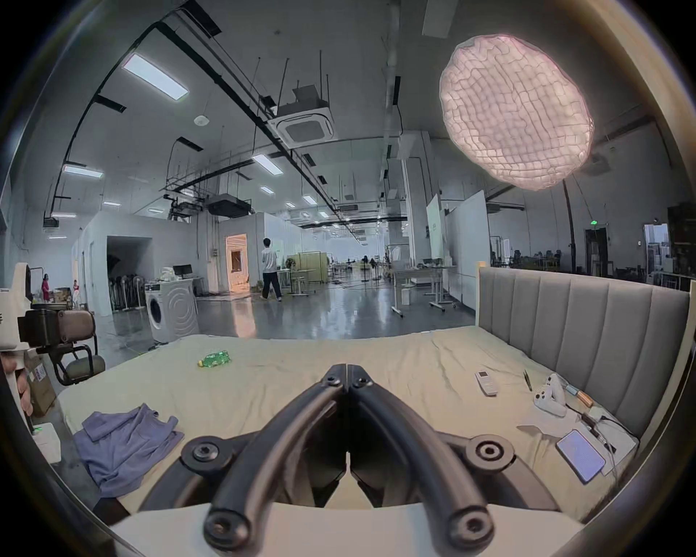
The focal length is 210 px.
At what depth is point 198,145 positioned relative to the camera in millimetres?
4554

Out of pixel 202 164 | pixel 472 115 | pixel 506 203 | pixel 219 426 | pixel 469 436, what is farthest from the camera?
pixel 506 203

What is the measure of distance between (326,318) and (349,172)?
642.1 centimetres

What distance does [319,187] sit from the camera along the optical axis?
302.72 inches

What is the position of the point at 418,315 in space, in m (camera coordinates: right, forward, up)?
(1.123, 3.146, -0.594)

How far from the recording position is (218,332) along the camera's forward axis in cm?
281.8

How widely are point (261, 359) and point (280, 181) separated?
7.854 m

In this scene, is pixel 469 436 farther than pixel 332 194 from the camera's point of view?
No

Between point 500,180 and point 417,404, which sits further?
point 500,180

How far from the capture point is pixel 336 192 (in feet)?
27.462

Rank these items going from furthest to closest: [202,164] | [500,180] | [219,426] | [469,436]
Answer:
[202,164]
[500,180]
[219,426]
[469,436]

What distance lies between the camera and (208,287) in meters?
6.551

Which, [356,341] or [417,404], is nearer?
[417,404]

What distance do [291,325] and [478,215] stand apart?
330.6cm

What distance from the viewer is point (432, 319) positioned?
9.330 feet

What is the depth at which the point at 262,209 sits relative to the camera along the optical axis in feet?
24.686

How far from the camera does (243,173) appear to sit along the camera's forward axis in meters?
6.537

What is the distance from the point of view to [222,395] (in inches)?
22.47

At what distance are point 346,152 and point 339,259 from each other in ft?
13.221

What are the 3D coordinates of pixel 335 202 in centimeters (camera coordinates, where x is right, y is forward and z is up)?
(-55.0, 839.7, 322.6)

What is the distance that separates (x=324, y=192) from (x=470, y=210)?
6.482 meters

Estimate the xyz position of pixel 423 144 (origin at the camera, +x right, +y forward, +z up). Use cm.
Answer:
(248.9, 557.4, 440.4)

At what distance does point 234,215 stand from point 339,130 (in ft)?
16.251
